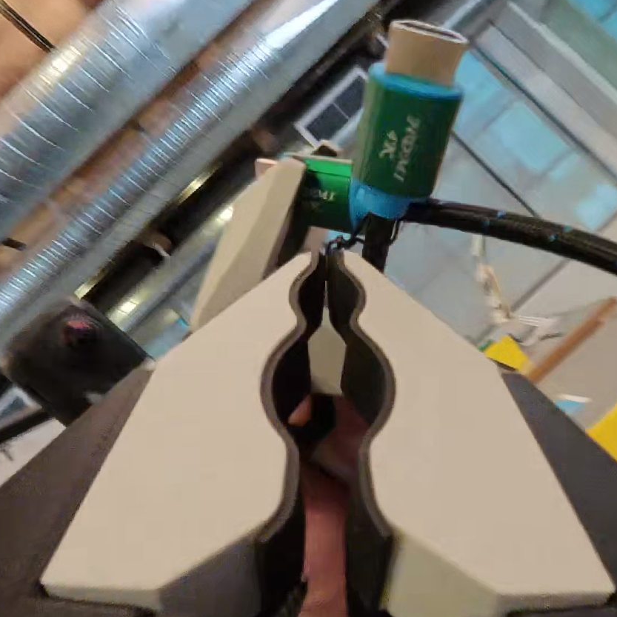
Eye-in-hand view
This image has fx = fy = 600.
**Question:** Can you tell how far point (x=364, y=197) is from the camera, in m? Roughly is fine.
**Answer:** 0.14 m.

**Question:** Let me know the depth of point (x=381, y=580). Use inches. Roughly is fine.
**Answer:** 3 in.

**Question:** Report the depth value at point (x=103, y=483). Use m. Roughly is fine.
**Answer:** 0.08 m.

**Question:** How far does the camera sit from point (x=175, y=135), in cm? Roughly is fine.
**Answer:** 341 cm.

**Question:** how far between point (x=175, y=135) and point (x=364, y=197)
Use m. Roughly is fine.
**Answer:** 3.48 m.

